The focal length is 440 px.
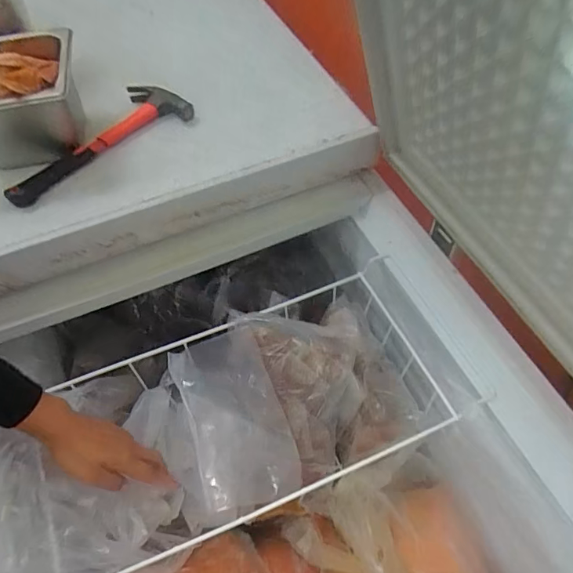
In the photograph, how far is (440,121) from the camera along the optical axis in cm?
43.8

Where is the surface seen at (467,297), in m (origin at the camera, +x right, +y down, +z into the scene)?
(0.226, 0.016, 0.555)

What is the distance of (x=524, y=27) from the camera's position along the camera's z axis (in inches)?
11.13

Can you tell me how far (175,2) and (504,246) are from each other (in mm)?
778

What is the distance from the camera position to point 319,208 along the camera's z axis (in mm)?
651

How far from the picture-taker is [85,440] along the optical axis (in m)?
0.473

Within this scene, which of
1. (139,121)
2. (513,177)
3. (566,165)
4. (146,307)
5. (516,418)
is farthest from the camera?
(146,307)

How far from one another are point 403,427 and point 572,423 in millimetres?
177

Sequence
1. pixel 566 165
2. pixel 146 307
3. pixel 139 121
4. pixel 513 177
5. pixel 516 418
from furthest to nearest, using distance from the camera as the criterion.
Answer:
pixel 146 307
pixel 139 121
pixel 516 418
pixel 513 177
pixel 566 165

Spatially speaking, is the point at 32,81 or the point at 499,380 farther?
the point at 32,81

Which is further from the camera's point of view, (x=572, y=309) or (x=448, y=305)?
(x=448, y=305)

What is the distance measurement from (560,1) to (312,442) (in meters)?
0.479

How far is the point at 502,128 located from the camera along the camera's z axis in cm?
34.7

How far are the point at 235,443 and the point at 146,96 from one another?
0.515 metres

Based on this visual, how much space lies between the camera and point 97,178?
601 mm

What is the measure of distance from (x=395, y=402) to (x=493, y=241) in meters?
0.213

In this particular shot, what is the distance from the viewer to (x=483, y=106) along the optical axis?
359 millimetres

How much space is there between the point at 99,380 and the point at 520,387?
51.4 centimetres

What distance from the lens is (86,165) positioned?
629 millimetres

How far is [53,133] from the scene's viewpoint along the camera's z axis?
0.611 metres

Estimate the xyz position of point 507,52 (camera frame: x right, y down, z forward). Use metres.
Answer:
(0.145, -0.152, 0.310)

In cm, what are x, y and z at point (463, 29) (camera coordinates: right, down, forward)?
(12.5, -17.9, 33.5)

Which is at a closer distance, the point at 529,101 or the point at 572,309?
the point at 529,101
